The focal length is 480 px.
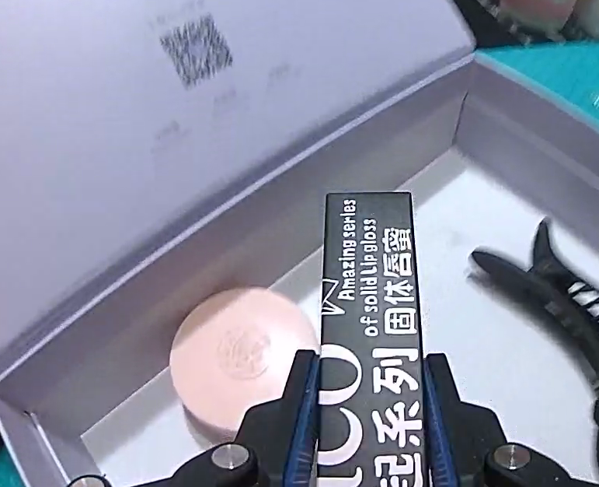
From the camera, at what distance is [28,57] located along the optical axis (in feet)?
0.38

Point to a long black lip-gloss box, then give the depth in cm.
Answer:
(371, 338), 11.2 cm

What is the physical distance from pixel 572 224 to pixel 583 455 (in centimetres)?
10.2

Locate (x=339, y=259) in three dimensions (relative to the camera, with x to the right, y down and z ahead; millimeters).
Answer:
(10, 4, 126)

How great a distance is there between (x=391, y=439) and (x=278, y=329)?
63 mm

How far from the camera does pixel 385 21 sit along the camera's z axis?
16.3 cm

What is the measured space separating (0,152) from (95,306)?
0.169ft

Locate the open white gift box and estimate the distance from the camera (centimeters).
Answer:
(585,182), 17.1 centimeters

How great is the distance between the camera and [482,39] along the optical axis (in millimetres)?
305

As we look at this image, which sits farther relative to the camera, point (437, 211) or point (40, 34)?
point (437, 211)

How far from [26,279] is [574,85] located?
0.983 feet

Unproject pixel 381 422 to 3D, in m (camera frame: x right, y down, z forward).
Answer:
(0.017, 0.040, 0.099)

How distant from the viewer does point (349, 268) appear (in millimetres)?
124

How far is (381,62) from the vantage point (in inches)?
6.34

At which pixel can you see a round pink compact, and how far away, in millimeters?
(235, 361), 147 millimeters

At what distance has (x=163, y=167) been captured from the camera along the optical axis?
0.432ft

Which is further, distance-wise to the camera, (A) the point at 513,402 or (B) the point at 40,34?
(A) the point at 513,402

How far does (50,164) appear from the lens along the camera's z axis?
11.9 cm

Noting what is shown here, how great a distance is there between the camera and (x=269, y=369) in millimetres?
145

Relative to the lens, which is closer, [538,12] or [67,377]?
[67,377]
